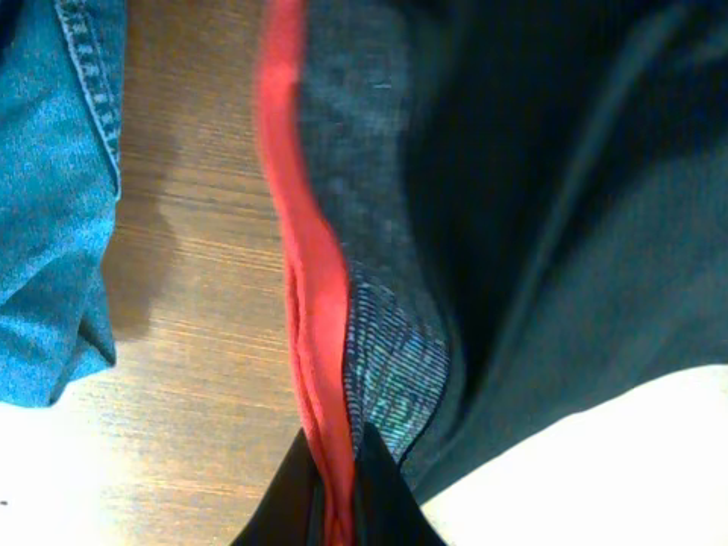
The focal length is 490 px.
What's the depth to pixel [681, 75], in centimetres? Estimated at 23.5 centimetres.
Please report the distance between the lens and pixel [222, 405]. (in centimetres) 28.1 centimetres from the camera.
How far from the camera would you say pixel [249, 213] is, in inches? 9.6 inches.
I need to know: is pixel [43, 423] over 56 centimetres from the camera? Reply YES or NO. NO
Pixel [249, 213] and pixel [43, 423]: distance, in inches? Estimated: 7.0 inches.
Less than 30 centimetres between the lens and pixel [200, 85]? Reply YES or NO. YES
